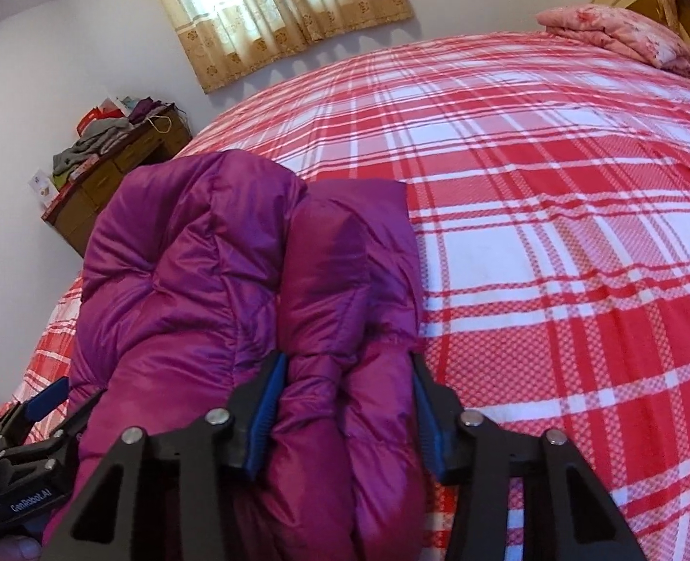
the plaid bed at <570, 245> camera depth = 127 mm
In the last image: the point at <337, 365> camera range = 104 mm
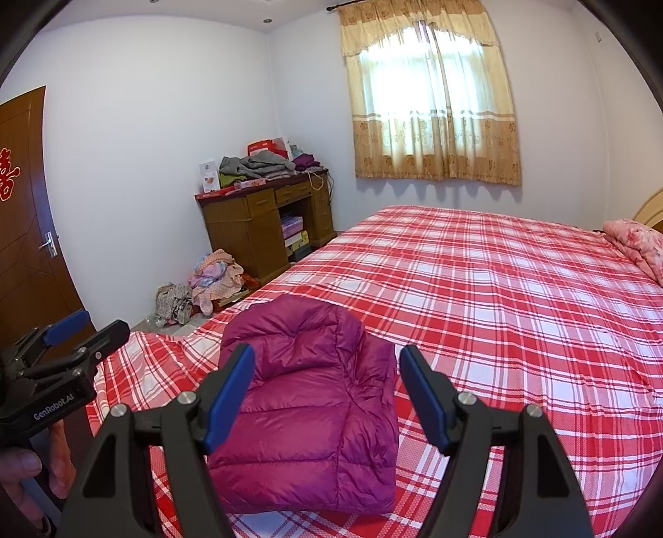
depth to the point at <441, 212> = 1198 mm
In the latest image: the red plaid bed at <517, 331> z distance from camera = 386 mm
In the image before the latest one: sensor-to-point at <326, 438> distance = 85 mm
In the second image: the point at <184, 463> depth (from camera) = 49 mm
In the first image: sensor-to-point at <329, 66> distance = 909 mm
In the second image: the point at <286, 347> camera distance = 340 mm
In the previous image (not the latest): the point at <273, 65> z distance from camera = 1647 mm
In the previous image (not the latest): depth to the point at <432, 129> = 263 mm
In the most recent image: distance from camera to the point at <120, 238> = 1355 mm
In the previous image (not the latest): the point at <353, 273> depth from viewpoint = 117 mm
